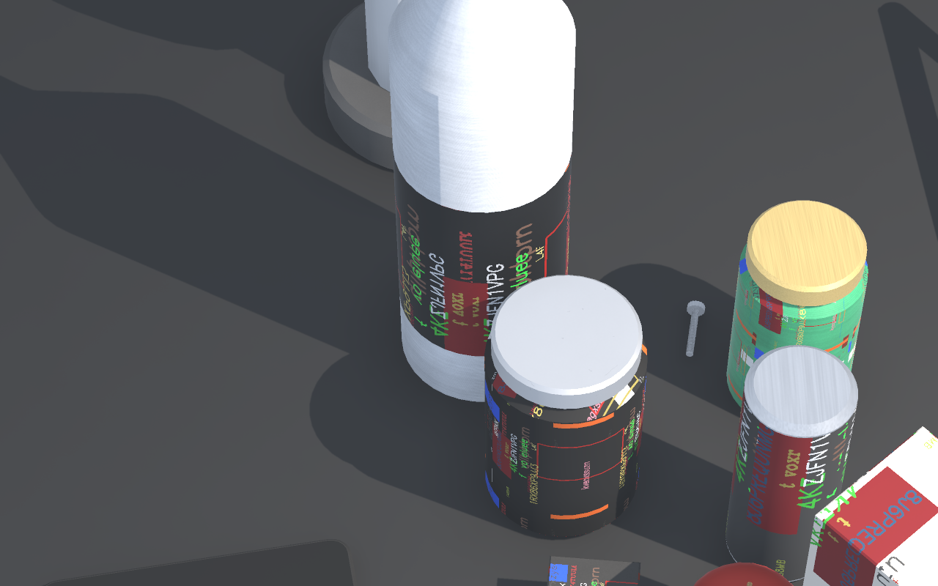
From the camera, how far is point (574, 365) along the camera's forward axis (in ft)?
4.049

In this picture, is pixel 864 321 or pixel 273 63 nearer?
pixel 864 321

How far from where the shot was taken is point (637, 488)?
1.341 meters

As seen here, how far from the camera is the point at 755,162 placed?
147.7 cm

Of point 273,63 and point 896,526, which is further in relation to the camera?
point 273,63

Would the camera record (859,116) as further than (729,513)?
Yes

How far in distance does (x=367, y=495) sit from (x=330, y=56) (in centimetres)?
28.0

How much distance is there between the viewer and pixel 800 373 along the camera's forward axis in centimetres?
121.8

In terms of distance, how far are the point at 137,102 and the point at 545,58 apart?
0.387 metres

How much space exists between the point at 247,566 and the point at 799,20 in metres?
0.491

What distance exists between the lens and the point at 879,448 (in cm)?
135.5

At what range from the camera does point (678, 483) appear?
1.342 m

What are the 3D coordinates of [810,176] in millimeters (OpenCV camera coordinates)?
(193, -65, 1470)

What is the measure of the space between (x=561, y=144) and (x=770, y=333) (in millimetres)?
150

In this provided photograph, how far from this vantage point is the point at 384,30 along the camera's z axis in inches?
56.23

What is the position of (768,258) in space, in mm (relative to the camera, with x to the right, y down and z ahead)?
(147, -17, 1282)

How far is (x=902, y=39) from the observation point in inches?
60.46
